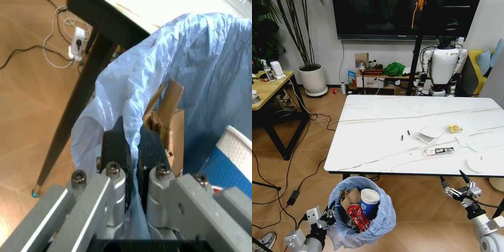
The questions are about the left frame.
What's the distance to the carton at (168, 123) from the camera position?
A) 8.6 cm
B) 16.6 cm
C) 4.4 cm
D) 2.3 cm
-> B) 16.6 cm
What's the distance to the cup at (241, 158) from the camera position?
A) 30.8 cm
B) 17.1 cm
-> B) 17.1 cm
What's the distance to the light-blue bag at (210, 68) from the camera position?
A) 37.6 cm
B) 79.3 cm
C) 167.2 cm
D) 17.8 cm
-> D) 17.8 cm
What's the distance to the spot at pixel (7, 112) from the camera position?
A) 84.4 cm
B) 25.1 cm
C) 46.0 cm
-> A) 84.4 cm
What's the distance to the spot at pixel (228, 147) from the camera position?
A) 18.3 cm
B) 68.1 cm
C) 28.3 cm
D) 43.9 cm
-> A) 18.3 cm
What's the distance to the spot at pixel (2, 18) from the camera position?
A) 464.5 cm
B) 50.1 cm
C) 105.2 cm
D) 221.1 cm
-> C) 105.2 cm
